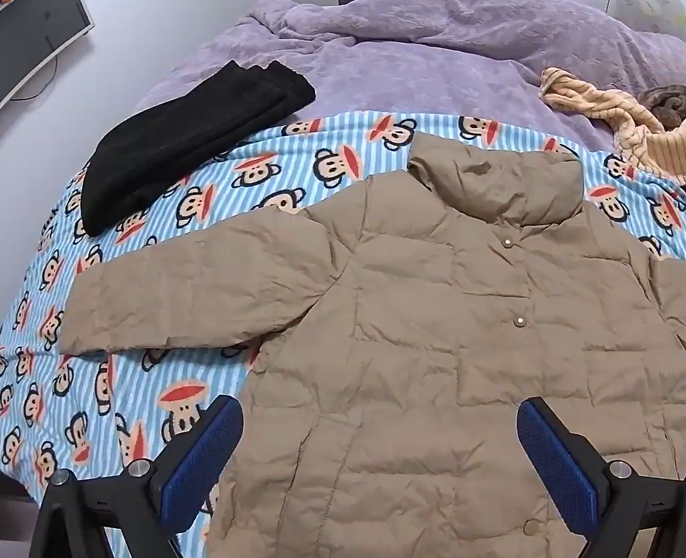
For this image, determine the depth of the spot at (401,520). Roughly is fine. Answer: Roughly 20 centimeters.
how far is it the spot at (277,150) to the spot at (605,330)
Roughly is fine. Answer: Roughly 51 centimeters.
Looking at this photo, what's the depth of the spot at (533,54)? Roughly is fine. Answer: Roughly 56 centimeters from the viewpoint.
From the camera, how far is the spot at (237,533)? Roughly is fine. Answer: The spot at (237,533) sits about 22 centimeters away.
Range to the spot at (605,330)? Roughly is fine. Answer: The depth is 27 centimeters.
Tell me if the spot at (277,150) is beyond 110 centimeters from the camera. Write 1 for yes and 0 for no. Answer: 0
Of the spot at (321,257) and the spot at (454,123), is the latter farther from the camera? Write 1 for yes and 0 for no. Answer: 1
Could you work out the distance between the spot at (321,257) and the spot at (454,123)? Roughly is fine. Answer: It's about 33 centimeters.
